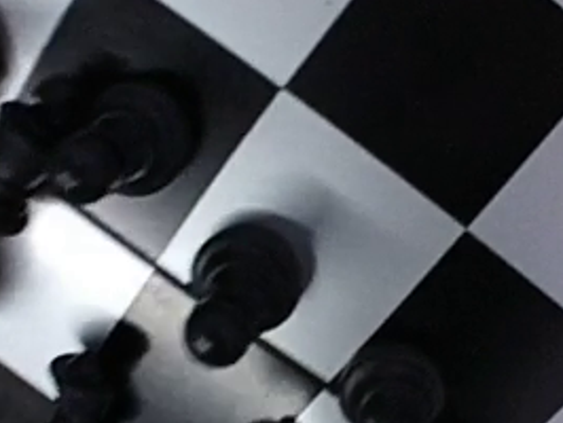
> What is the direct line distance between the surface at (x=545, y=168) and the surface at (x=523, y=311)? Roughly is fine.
Straight line: 2cm.
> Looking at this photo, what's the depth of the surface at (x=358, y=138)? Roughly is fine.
10cm from the camera.
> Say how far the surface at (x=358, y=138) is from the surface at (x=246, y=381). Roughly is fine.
Best guess: 4cm.
